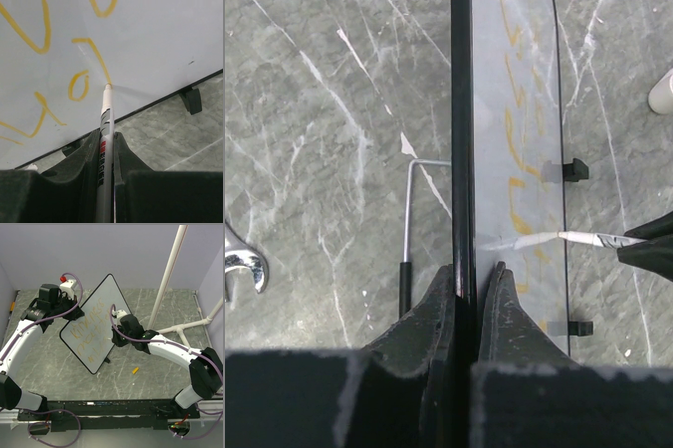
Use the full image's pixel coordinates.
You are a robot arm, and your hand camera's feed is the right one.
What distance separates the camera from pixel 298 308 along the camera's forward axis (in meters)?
0.37

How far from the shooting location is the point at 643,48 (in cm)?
46.5

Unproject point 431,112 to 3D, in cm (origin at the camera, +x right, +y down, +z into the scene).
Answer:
(-1.5, -10.5, 41.2)

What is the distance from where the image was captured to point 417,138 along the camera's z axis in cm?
40.6

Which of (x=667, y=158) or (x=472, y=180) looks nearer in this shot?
(x=472, y=180)

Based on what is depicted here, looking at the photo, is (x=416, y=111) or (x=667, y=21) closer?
(x=416, y=111)

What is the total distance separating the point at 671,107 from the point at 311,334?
1.349 feet

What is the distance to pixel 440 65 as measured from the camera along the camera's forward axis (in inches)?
16.51

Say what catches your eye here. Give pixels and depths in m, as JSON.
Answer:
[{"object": "Allen key", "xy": [407, 224], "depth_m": 0.393}, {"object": "marker", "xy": [594, 239], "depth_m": 0.319}]

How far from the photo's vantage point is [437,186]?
40.4cm

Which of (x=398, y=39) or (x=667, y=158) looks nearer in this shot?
(x=398, y=39)

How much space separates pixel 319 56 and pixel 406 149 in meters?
0.11

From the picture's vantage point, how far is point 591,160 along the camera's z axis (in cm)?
43.6

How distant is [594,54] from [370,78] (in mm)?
240

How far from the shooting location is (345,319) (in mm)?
375

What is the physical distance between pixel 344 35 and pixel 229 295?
0.25 meters

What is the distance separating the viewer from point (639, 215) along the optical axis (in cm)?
43.7

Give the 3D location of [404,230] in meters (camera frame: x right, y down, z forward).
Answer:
(-0.039, 0.006, 0.393)
